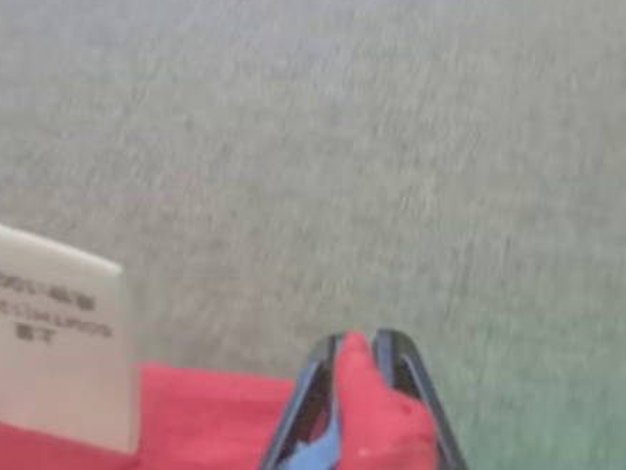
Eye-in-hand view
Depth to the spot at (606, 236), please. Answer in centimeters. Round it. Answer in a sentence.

The range from the camera to the spot at (606, 236) is 13 cm.

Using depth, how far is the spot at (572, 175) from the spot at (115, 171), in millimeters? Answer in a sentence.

Measured point to point, the spot at (572, 175) and the spot at (115, 171) are 94 mm apart.

